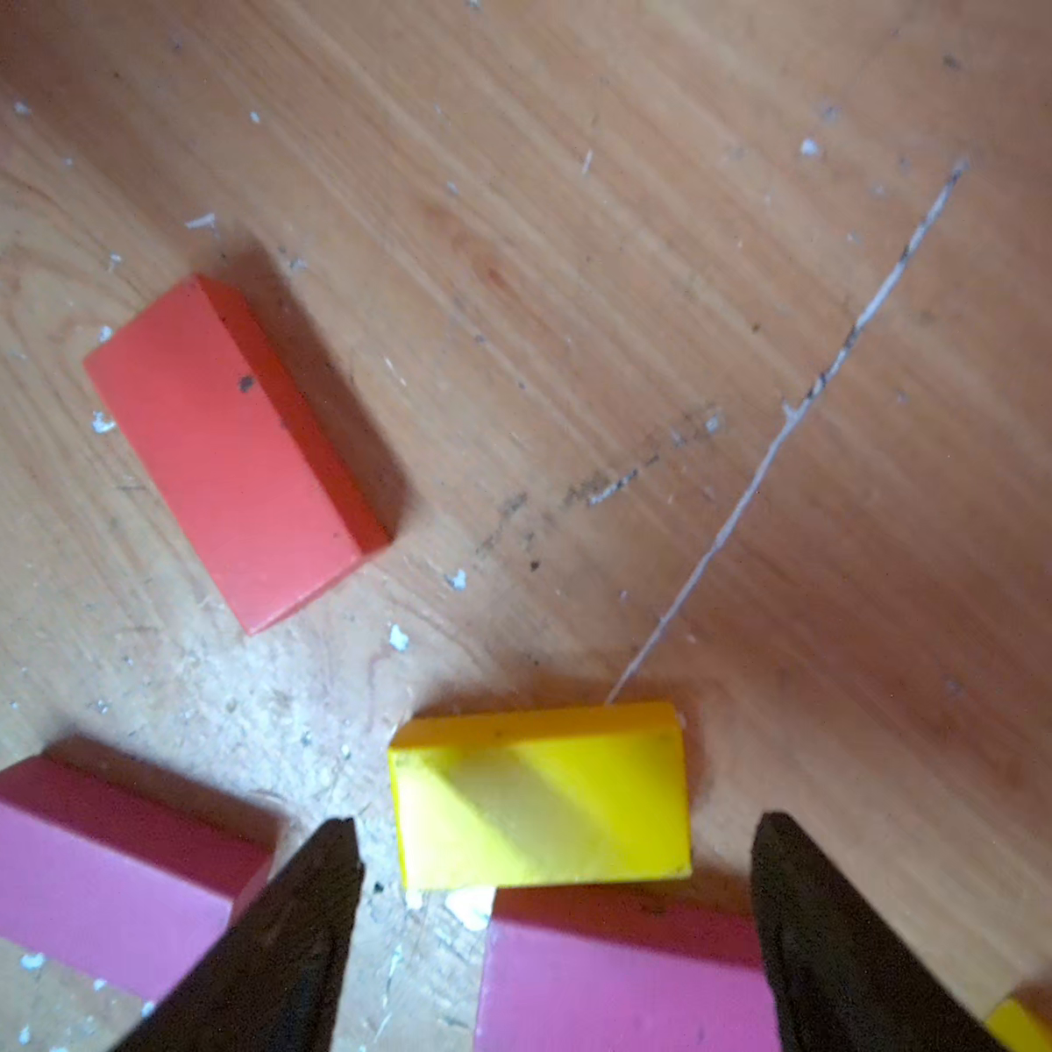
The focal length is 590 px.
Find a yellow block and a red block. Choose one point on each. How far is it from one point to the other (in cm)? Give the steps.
Yellow block: at (531, 798), depth ≈ 11.7 cm
Red block: at (203, 400), depth ≈ 11.8 cm
Difference in the image plane ≈ 9.8 cm
Depth difference = 11.8 - 11.7 = 0.1 cm
Straight-line distance = √(difference in the image plane² + depth difference²) = √(9.8² + 0.1²) = 9.8 cm
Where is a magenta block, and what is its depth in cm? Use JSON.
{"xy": [98, 878], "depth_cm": 12.4}
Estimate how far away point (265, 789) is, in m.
0.138
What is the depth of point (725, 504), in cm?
12.6
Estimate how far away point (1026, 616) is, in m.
0.122
